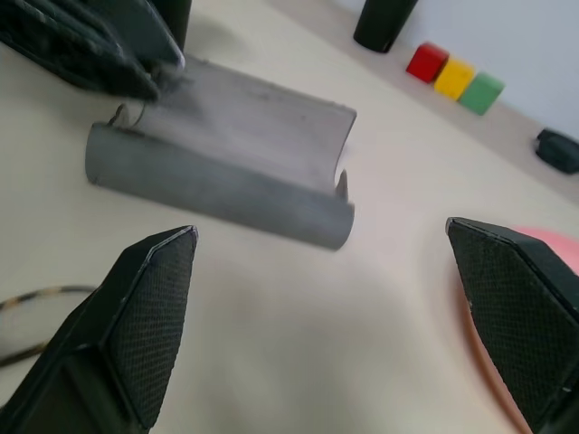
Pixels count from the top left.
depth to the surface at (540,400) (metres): 0.064
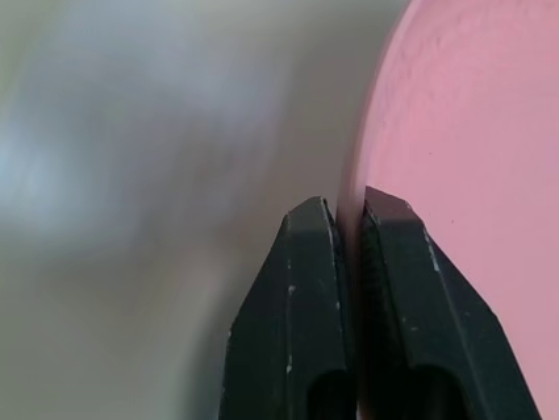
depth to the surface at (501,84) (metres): 0.148
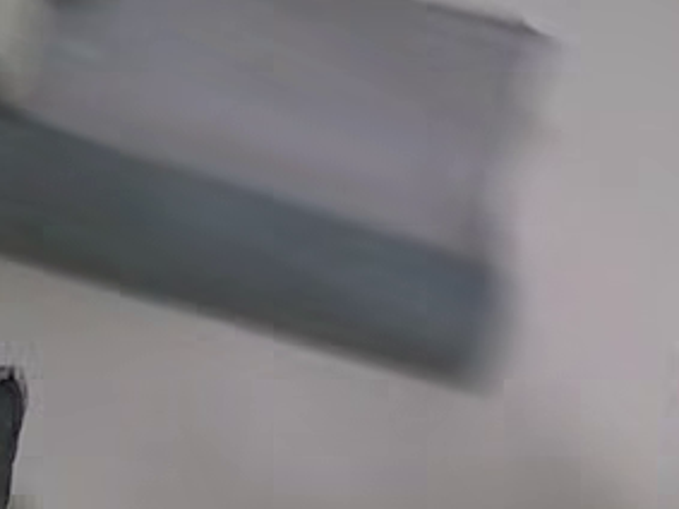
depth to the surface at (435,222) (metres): 0.276
